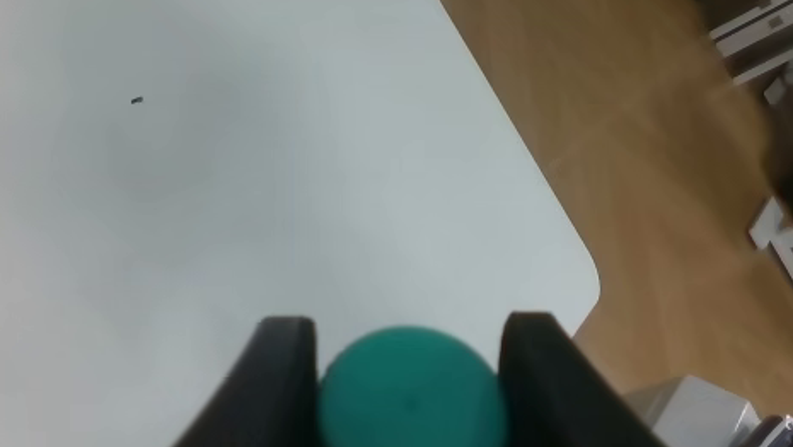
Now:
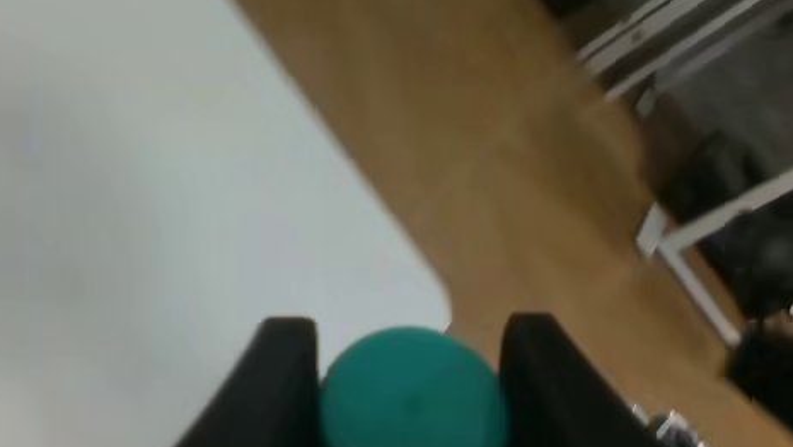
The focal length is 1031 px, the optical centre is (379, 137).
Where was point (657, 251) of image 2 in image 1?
[770, 246]
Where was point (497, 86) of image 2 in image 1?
[624, 58]
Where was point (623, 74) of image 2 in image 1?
[755, 60]
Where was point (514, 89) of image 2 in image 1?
[641, 64]
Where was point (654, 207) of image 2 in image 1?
[771, 200]
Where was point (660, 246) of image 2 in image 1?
[774, 241]
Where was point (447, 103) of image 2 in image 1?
[572, 70]
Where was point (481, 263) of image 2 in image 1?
[591, 236]
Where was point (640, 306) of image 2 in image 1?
[747, 300]
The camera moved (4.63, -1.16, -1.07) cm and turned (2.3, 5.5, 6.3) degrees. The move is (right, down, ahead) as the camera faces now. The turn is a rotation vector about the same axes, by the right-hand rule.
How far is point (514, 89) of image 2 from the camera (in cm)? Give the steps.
In image 1: (641, 64)
Lens distortion: small
Without the rotation = (641, 64) rotated by (-2.3, -5.5, -6.3) degrees = (530, 84)
Disparity in x = 530 - 514 = 16 px
Pixels from centre = 530 - 379 = 151 px
Depth = (focal length * move right - pixels from centre * move ahead) / disparity = (1031 * 4.63 - 151 * (-1.07)) / 16 = (4773.53 - (-161.57)) / 16 = 4935.1 / 16 = 308.4 cm
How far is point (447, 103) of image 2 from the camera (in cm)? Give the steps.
In image 1: (572, 70)
Lens distortion: small
Without the rotation = (572, 70) rotated by (-2.3, -5.5, -6.3) degrees = (465, 97)
Disparity in x = 465 - 447 = 18 px
Pixels from centre = 465 - 379 = 86 px
Depth = (focal length * move right - pixels from centre * move ahead) / disparity = (1031 * 4.63 - 86 * (-1.07)) / 18 = (4773.53 - (-92.02)) / 18 = 4865.55 / 18 = 270.3 cm
